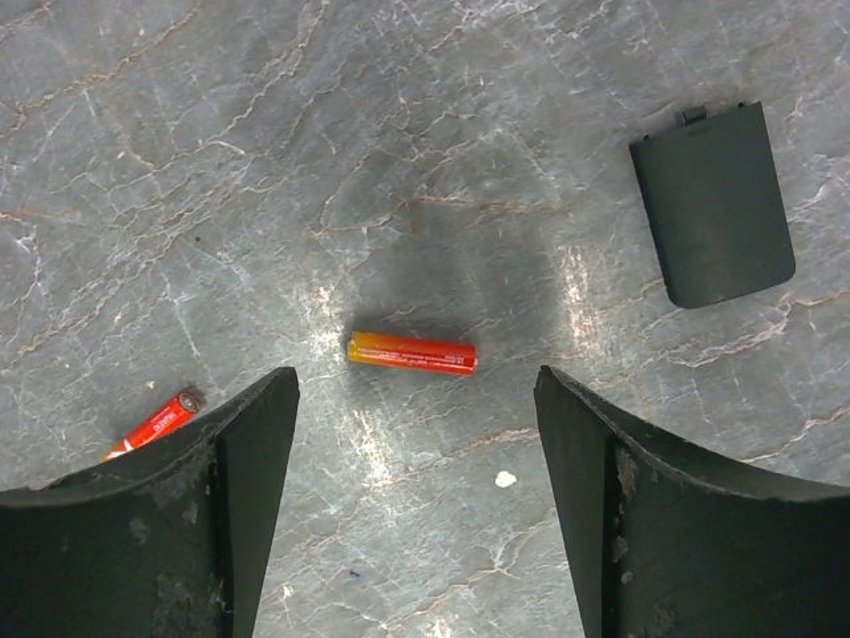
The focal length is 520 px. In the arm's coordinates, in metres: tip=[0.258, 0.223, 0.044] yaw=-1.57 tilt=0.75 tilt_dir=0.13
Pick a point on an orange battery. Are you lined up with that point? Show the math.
Orange battery: pixel (449, 358)
Where the gripper would land if lowered straight down: (424, 364)
Error right in the picture ≈ 0.008 m
Error up in the picture ≈ 0.002 m
Picture right, in the arm's axes = (cos(yaw), sin(yaw)) = (cos(-1.57), sin(-1.57)) = (0.001, -1.000)
Picture up, in the arm's axes = (-sin(yaw), cos(yaw)) = (1.000, 0.001)
Move = error right × picture right + error up × picture up = 0.008 × (0.001, -1.000) + 0.002 × (1.000, 0.001) = (0.002, -0.008) m
Target = tip + move = (0.258, 0.223) + (0.002, -0.008) = (0.260, 0.215) m
Distance to move = √(0.002² + (-0.008)²) = 0.008 m
Lined up (within 0.02 m)? 0.008 < 0.02, so yes
